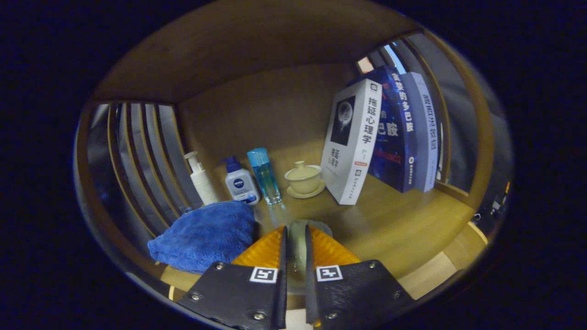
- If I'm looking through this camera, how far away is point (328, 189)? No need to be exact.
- 13 inches
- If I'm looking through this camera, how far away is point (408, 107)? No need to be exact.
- 7 inches
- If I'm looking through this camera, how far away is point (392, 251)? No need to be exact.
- 5 inches
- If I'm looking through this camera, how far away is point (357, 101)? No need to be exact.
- 9 inches
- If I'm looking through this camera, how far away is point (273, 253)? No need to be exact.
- 3 inches
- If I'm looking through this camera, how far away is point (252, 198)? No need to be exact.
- 13 inches
